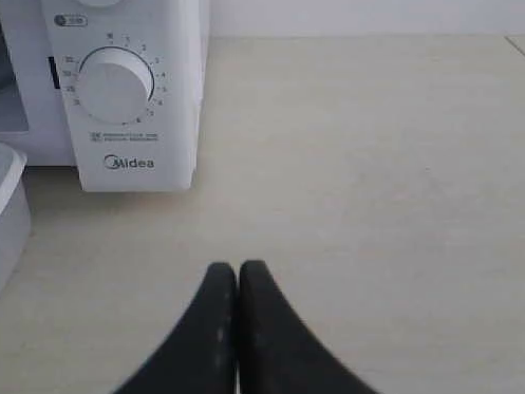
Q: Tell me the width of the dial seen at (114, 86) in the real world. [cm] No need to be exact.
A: 4 cm.
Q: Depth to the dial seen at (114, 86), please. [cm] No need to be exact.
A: 32 cm.
